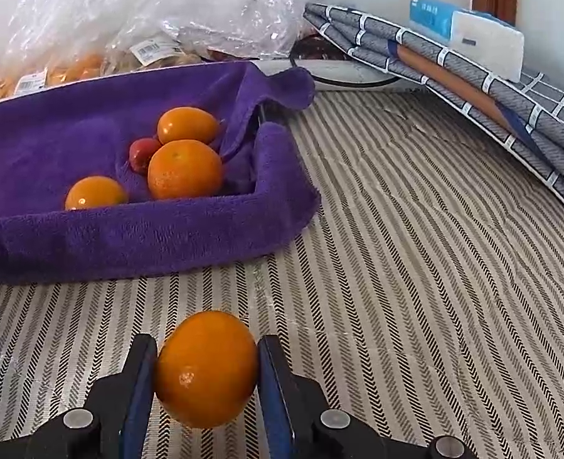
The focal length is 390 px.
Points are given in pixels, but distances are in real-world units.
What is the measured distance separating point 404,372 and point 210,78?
0.269 m

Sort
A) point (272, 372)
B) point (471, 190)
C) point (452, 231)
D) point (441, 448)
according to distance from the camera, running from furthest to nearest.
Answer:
1. point (471, 190)
2. point (452, 231)
3. point (272, 372)
4. point (441, 448)

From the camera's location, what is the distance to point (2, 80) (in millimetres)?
376

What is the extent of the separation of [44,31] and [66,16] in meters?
0.036

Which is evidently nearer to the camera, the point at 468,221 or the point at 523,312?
the point at 523,312

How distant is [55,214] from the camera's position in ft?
0.517

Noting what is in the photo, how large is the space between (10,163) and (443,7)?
0.439m

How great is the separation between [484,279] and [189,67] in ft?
0.920

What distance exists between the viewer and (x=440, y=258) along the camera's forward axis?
0.626 ft

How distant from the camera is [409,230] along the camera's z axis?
208mm

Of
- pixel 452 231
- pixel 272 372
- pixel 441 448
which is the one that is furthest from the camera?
pixel 452 231

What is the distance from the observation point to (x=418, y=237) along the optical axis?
202mm

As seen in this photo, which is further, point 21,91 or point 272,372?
point 21,91

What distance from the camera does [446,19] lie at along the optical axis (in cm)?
31.6

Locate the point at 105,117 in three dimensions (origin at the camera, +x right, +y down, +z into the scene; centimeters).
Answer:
(-15.0, -10.0, 30.2)

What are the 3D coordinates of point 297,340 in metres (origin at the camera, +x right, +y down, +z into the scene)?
(0.007, 0.045, 0.155)

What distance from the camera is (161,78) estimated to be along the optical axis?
1.019 feet

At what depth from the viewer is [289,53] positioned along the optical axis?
320 millimetres

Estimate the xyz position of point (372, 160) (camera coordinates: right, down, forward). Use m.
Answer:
(0.064, -0.047, 0.261)

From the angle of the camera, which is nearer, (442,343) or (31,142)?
(442,343)

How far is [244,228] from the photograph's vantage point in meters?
0.169

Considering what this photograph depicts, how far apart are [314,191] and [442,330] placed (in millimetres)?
104

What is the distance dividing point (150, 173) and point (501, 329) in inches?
7.65
